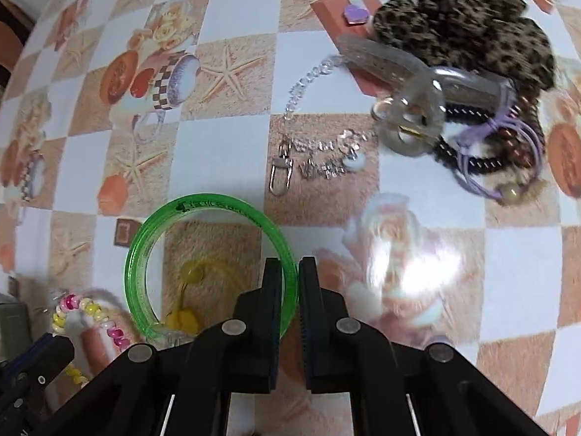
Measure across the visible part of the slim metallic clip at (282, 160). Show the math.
True span ≈ 3.4 cm
Edges: (278, 196), (285, 139)
Apparent span = √((285 - 278)² + (196 - 139)²) = 57 px
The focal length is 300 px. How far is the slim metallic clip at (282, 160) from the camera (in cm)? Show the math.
Distance from the camera = focal length × true span / apparent span = 300 × 3.4 / 57 = 17.9 cm
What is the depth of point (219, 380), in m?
0.05
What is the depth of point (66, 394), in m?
0.17
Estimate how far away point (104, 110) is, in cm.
21.4
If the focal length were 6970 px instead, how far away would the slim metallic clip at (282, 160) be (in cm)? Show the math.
Distance from the camera = focal length × true span / apparent span = 6970 × 3.4 / 57 = 415.8 cm
